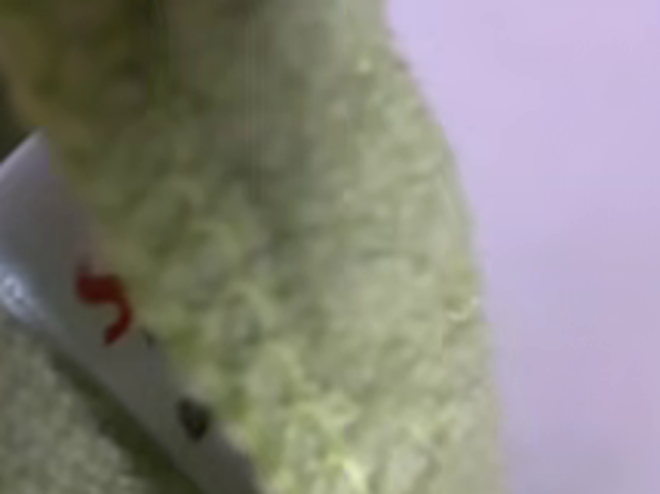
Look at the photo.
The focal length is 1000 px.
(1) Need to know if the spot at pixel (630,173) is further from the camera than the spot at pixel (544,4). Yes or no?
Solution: Yes
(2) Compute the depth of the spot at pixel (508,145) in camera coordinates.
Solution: Roughly 33.7 centimeters.
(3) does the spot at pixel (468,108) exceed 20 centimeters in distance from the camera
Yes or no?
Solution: Yes
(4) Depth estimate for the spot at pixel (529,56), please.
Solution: It's roughly 31.0 centimeters from the lens.
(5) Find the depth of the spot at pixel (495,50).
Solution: It's 30.8 centimeters away.
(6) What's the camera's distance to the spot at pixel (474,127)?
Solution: I'd estimate 33.0 centimeters.
